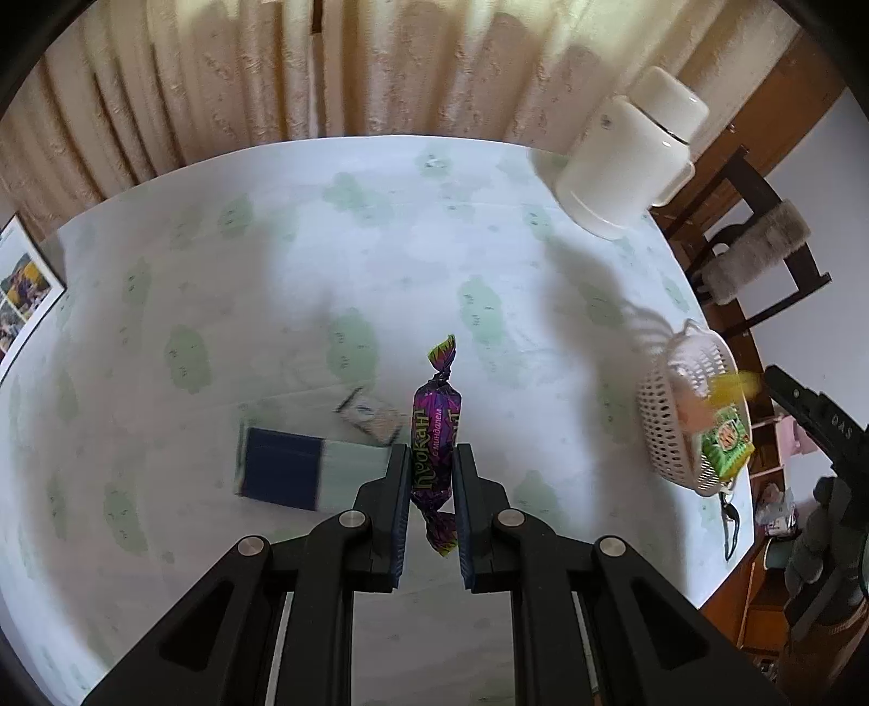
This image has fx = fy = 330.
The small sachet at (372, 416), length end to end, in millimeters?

Roughly 48 millimeters.

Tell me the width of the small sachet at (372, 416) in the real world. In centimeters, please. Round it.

Roughly 3 centimeters.

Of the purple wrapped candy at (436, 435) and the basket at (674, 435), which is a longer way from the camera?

The basket.

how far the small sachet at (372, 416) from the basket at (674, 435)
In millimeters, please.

Roughly 260 millimeters.

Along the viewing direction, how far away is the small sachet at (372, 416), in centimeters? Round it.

Roughly 24 centimeters.

